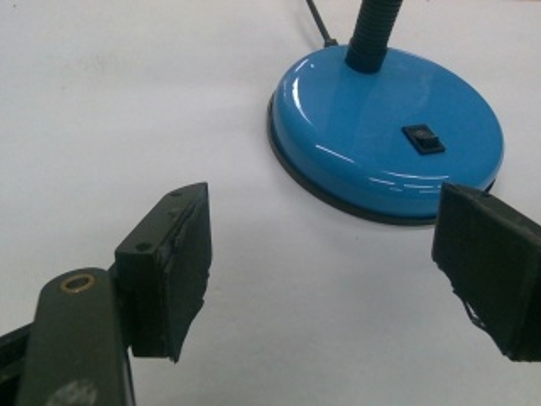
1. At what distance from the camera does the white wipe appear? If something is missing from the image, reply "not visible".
not visible
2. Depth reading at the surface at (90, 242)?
166 mm
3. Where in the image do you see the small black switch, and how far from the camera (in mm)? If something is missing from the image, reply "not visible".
(421, 139), 187 mm
